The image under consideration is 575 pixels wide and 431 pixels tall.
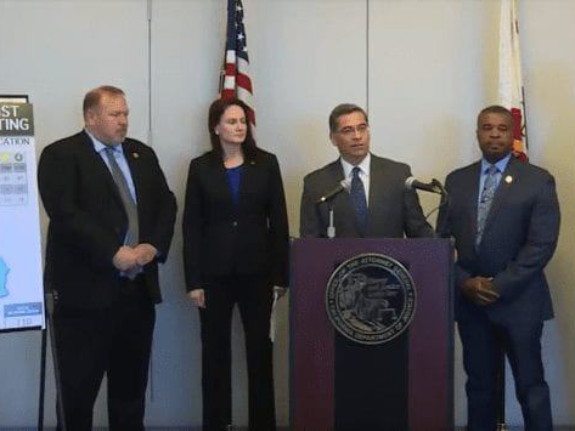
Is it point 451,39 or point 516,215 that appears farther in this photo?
point 451,39

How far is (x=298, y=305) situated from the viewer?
13.6 feet

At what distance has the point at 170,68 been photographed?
5751 mm

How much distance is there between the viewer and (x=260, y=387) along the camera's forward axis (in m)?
5.21

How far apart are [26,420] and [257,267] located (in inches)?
63.5

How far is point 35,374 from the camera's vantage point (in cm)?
587

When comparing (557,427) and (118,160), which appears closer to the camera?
(118,160)

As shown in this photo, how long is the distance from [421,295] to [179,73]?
216cm

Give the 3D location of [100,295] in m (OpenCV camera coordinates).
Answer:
(-0.73, 0.31, 4.62)

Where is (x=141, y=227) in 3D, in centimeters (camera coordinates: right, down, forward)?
(-58, 5, 474)

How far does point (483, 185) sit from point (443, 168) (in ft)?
3.18

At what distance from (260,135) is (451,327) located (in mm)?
1973

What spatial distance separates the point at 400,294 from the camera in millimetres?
4091

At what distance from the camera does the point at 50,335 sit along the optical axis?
175 inches

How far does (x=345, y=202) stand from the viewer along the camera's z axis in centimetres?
478

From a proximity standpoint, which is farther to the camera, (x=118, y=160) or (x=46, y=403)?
(x=46, y=403)

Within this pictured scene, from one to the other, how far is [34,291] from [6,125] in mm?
623

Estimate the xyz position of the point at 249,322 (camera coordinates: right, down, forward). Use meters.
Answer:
(-0.16, 0.47, 5.17)

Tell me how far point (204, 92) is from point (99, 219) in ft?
4.31

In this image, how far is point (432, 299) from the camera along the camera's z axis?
4107 millimetres

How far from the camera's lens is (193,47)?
5.75 meters
